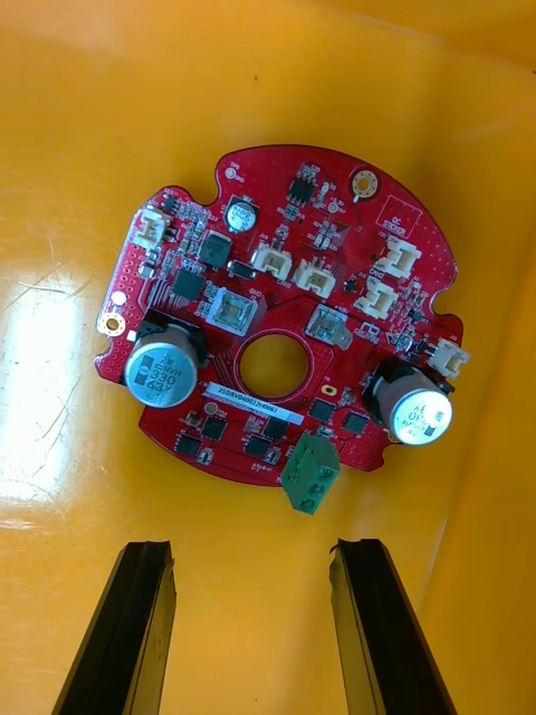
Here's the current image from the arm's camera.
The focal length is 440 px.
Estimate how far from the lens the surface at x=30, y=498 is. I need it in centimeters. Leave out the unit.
12.2
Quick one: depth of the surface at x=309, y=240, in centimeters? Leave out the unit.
10.5
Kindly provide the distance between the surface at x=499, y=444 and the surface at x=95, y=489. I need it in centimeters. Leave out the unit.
12.0
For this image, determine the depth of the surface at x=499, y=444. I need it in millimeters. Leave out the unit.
131
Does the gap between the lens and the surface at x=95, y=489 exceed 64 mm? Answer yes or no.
Yes
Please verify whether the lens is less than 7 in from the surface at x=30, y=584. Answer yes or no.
Yes
